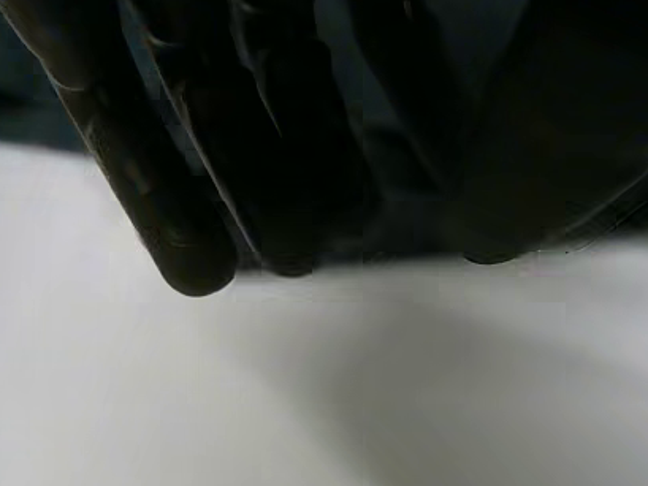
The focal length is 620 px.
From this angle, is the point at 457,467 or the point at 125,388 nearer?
the point at 457,467

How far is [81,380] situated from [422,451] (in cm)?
16.9

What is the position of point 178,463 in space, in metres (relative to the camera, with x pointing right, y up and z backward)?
(-0.057, -0.087, -0.243)

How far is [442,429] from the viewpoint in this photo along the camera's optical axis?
20.5cm

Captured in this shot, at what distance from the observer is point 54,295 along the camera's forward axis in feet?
1.089

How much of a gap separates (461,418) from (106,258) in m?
0.206

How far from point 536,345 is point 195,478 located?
137 mm

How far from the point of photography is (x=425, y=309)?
229 millimetres

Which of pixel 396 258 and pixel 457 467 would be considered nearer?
pixel 457 467

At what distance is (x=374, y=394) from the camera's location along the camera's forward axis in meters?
0.222

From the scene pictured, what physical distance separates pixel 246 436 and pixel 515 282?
0.116 meters

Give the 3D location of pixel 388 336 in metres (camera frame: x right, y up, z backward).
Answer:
(0.024, -0.035, -0.231)

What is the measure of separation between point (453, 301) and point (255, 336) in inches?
3.30

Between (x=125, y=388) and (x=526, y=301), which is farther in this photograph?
(x=125, y=388)

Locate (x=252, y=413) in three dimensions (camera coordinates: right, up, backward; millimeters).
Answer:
(-27, -67, -240)

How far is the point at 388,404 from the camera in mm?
217

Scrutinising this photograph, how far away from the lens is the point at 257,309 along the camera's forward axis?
26.4 cm

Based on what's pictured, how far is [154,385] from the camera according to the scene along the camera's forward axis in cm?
26.7

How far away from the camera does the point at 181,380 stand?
26.2 cm

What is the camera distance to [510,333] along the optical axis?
211mm

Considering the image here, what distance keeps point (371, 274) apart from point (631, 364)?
0.101 metres
